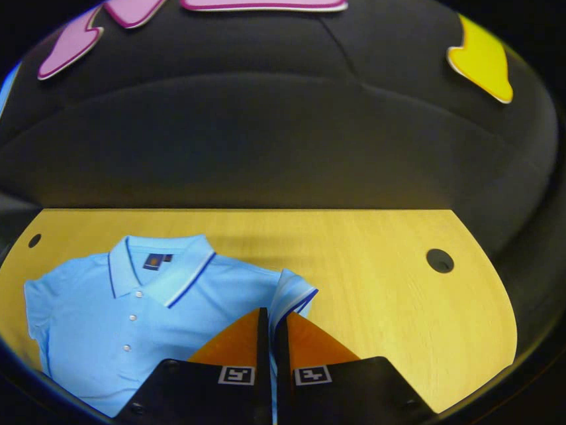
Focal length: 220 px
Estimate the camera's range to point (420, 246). about 29.6 centimeters
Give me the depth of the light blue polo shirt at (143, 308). about 18.9 centimeters
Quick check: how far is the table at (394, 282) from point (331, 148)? about 21.5 centimeters
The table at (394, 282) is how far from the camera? about 24.2 centimeters
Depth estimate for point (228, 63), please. about 14.8 centimeters
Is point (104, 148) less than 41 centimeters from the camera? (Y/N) Y
